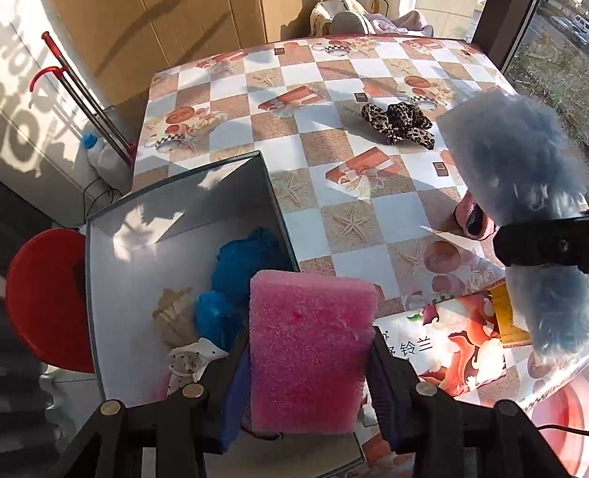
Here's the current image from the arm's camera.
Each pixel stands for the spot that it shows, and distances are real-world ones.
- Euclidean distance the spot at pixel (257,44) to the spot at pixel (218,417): 78.6 cm
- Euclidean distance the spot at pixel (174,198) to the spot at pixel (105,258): 10.4 cm
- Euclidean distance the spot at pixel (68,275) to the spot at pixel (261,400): 63.5 cm
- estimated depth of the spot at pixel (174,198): 28.7 cm
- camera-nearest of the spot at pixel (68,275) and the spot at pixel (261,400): The spot at pixel (261,400)
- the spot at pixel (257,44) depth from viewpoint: 61.8 cm
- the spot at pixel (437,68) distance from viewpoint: 46.3 cm
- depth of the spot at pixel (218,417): 6.6 cm
